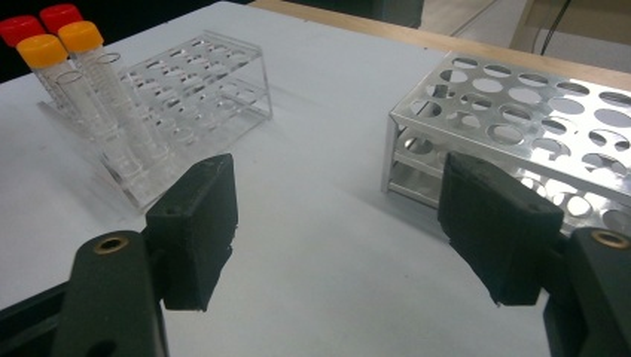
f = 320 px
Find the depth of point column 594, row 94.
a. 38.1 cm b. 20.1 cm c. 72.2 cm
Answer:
b. 20.1 cm
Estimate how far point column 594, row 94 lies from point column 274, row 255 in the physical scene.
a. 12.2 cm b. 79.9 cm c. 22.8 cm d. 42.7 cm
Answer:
c. 22.8 cm
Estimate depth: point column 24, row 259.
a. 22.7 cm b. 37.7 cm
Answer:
a. 22.7 cm
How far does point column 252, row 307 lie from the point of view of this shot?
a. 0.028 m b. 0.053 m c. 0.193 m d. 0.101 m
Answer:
c. 0.193 m
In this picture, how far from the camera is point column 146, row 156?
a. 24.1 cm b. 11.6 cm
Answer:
a. 24.1 cm
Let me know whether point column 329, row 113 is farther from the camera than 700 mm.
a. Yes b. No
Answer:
b. No
